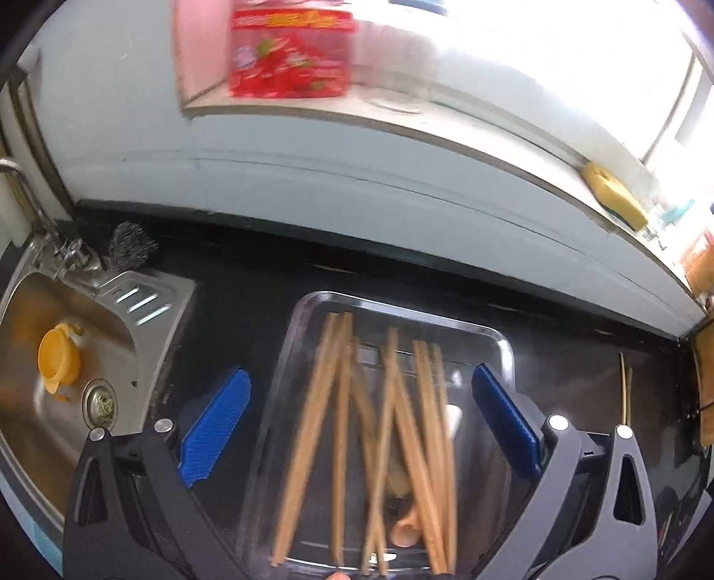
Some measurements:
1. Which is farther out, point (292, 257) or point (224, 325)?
point (292, 257)
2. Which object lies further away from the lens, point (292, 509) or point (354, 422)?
point (354, 422)
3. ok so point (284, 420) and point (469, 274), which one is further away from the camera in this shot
point (469, 274)
